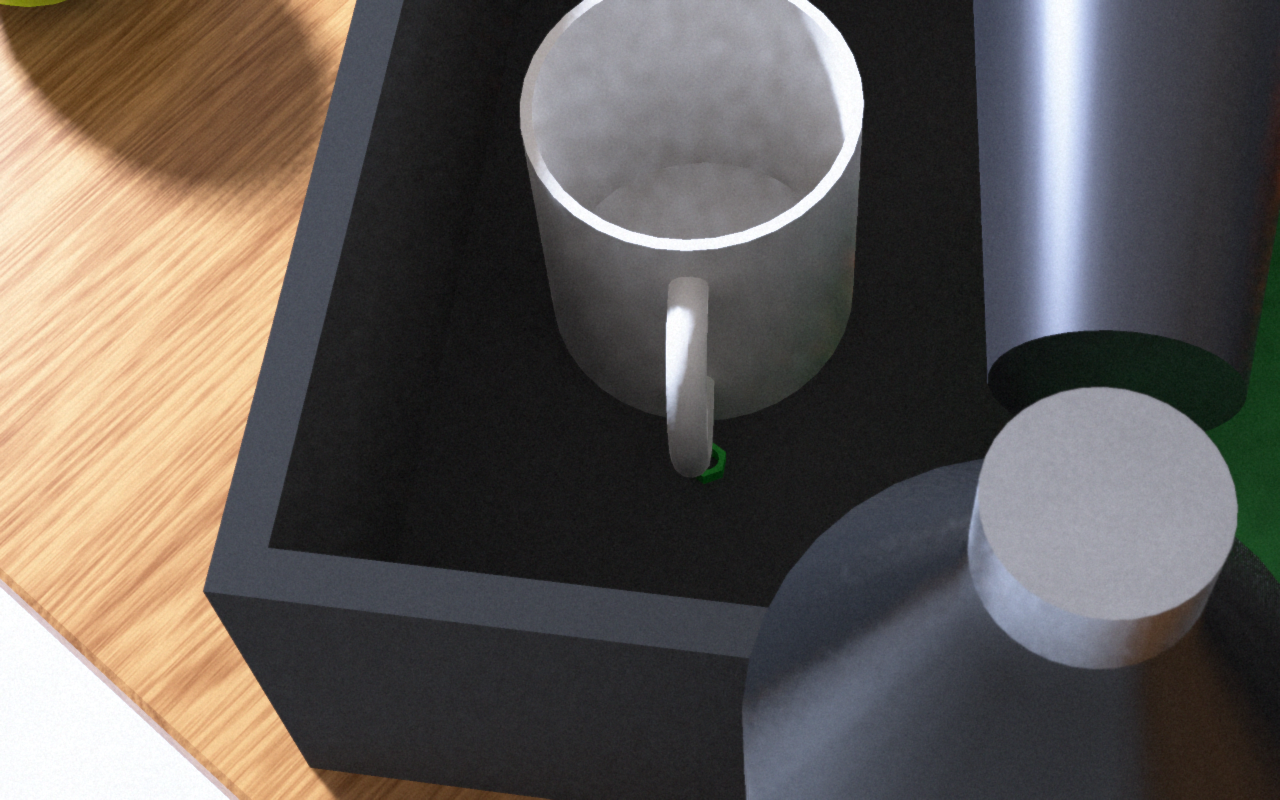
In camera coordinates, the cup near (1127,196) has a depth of 20 inches.
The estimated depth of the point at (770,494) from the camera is 24 inches.
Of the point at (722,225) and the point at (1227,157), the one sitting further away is the point at (722,225).
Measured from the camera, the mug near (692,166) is 25 inches away.
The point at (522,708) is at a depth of 20 inches.
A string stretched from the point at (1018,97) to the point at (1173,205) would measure 2 inches.
